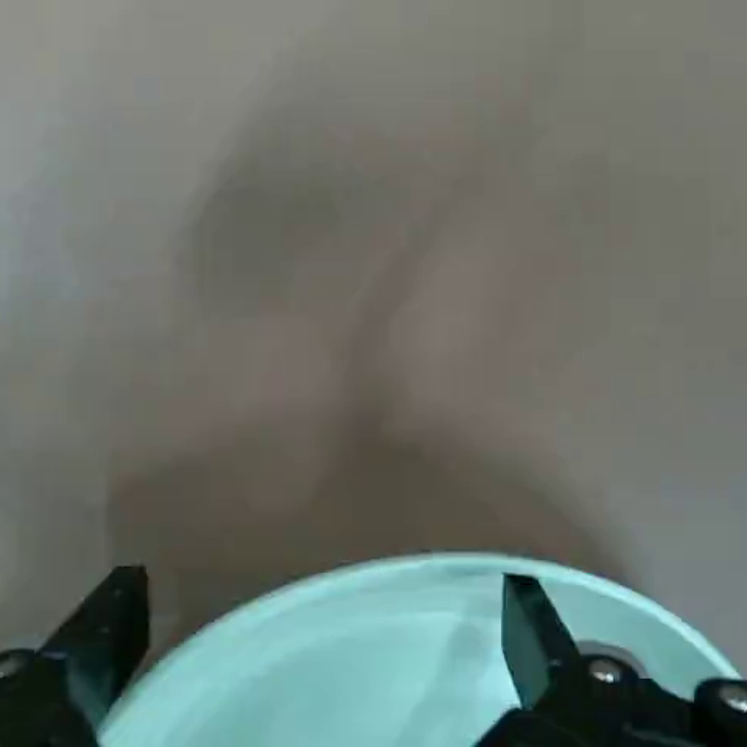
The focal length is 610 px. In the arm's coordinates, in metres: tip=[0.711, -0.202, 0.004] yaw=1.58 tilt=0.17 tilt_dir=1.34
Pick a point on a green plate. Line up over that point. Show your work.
Green plate: pixel (374, 652)
Where the gripper would land: (328, 577)
Offset right in the picture ~ 0.011 m
Offset up in the picture ~ -0.018 m
Picture right, in the arm's axes = (cos(yaw), sin(yaw)) = (cos(1.58), sin(1.58)) = (-0.009, 1.000)
Picture up, in the arm's axes = (-sin(yaw), cos(yaw)) = (-1.000, -0.009)
Move = offset right * picture right + offset up * picture up = 0.011 * (-0.009, 1.000) + (-0.018) * (-1.000, -0.009) = (0.018, 0.011) m
Target = tip + move = (0.711, -0.202) + (0.018, 0.011) = (0.729, -0.191) m
Length of the move = sqrt(0.018**2 + 0.011**2) = 0.021 m
Lined up to begin with (within 0.02 m)? 0.021 >= 0.02, so no
